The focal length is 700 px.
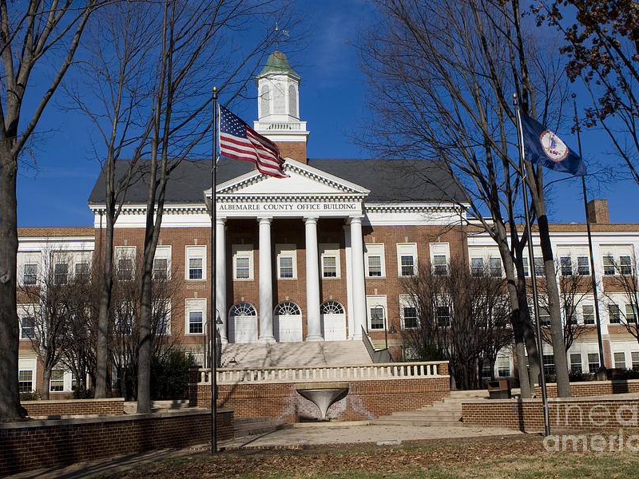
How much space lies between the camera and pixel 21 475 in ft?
40.1

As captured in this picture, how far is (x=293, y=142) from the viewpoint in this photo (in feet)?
152

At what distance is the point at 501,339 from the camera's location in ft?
124

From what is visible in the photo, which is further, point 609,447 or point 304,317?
point 304,317

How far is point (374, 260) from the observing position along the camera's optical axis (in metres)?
44.1

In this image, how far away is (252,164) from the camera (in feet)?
159

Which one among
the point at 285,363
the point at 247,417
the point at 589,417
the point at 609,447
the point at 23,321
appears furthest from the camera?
the point at 23,321

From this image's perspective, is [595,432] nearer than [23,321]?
Yes

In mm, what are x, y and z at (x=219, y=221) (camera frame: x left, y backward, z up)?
(5697, -40065, 1023)

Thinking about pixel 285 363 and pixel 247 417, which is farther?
pixel 285 363

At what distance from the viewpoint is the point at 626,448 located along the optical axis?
1218 centimetres

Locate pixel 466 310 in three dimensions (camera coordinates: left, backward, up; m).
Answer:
(-7.62, -36.45, -3.72)

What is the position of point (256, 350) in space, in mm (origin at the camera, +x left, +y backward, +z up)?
(3284, -36901, -5839)

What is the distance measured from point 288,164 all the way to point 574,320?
64.3ft

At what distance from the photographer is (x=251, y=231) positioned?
4295 cm

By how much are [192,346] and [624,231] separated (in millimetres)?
30544

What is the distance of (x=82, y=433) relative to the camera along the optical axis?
1379 cm

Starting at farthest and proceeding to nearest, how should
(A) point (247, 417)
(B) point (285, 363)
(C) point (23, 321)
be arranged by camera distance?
(C) point (23, 321), (B) point (285, 363), (A) point (247, 417)

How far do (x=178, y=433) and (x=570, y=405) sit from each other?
9241 mm

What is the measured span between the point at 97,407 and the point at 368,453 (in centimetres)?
1050

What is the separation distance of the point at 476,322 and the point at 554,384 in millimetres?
10057

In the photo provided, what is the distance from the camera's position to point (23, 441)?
12570 mm

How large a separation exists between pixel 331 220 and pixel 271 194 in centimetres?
470
